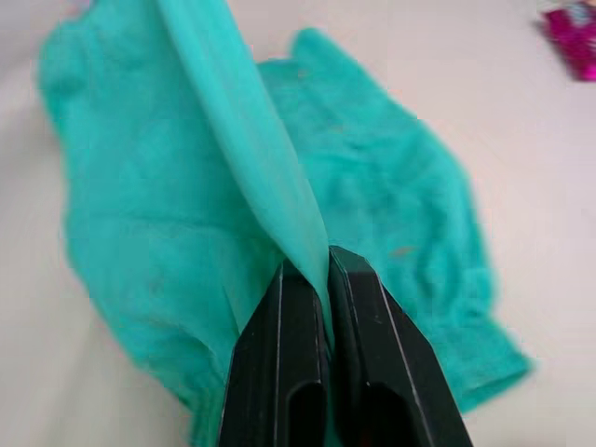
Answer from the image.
How far away does pixel (352, 331) sit from the point where this was shot?
A: 6.2 centimeters
B: 13.3 centimeters
A: 6.2 centimeters
Camera-to-pixel (337, 330) range?
A: 1.8 centimeters
B: 6.6 centimeters
C: 3.4 centimeters
B: 6.6 centimeters
Range to pixel (372, 121)?
A: 24.7 centimeters
B: 40.4 centimeters
A: 24.7 centimeters
Taking pixel (298, 328) as the closer one, how much farther is pixel (461, 271)?
A: 6.5 centimeters
B: 2.6 centimeters
C: 4.1 centimeters
D: 10.3 centimeters
D: 10.3 centimeters
